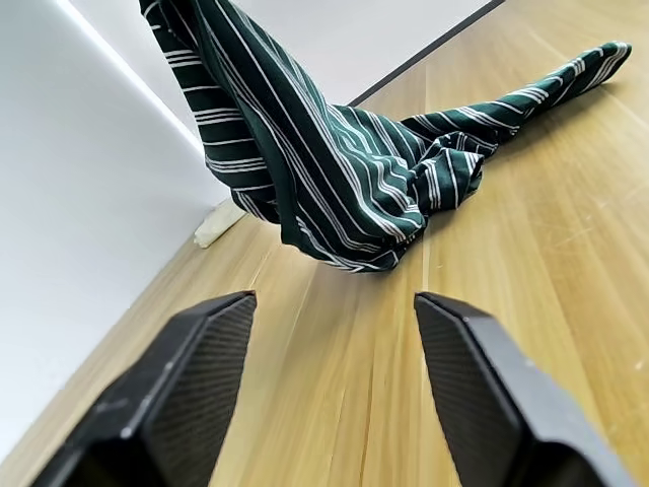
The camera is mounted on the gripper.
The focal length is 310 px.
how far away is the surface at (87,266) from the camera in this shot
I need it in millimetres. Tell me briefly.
The distance from the camera to the surface at (87,266) is 679mm.
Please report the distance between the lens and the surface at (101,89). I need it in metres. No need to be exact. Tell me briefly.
The camera sees the surface at (101,89) at a depth of 0.77m.
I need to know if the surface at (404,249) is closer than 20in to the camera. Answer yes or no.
yes
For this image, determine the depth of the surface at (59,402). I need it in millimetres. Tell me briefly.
The surface at (59,402) lies at roughly 562mm from the camera.
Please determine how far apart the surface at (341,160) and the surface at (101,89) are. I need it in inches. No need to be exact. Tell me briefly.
distance from the surface at (341,160) to the surface at (101,89) is roughly 35in
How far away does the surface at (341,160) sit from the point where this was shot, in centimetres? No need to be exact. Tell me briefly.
From the lens, the surface at (341,160) is about 20cm away.
